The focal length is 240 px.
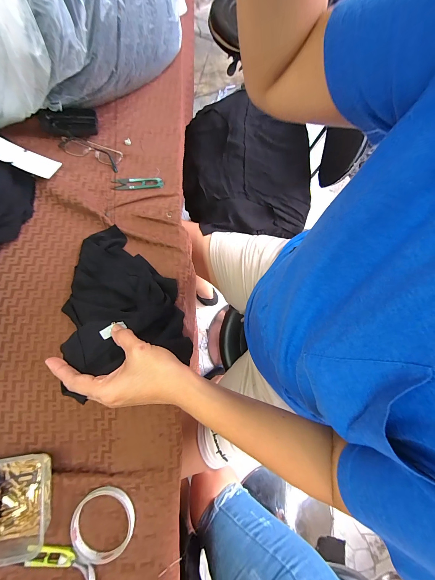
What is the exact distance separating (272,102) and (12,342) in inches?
21.03

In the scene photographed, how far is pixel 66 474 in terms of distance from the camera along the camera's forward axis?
36.1cm

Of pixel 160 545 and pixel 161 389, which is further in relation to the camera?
pixel 160 545

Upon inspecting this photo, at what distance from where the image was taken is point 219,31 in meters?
0.789

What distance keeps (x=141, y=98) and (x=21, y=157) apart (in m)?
0.275

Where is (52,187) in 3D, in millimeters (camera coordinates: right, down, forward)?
(-317, -197, 465)

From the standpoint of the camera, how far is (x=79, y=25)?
1.190ft

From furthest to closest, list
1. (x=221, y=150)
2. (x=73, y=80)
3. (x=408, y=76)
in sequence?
(x=221, y=150)
(x=73, y=80)
(x=408, y=76)

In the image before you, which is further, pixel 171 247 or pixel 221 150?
pixel 221 150

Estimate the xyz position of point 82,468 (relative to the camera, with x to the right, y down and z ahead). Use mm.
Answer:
(-206, 271, 368)

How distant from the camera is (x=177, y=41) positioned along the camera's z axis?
0.540 m

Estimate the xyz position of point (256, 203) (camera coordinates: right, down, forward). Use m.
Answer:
(0.096, -0.215, 0.599)

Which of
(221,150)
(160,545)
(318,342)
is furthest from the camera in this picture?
(221,150)

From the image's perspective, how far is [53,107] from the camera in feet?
1.479

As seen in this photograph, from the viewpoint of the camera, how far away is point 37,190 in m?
0.472

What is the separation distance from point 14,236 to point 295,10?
0.527 metres

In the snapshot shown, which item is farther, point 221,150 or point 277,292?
point 221,150

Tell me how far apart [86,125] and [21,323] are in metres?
0.424

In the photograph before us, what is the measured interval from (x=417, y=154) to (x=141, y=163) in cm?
47.0

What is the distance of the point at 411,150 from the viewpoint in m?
0.186

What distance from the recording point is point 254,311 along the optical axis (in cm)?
47.7

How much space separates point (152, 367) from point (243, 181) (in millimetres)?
513

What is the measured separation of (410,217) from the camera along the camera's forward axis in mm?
200
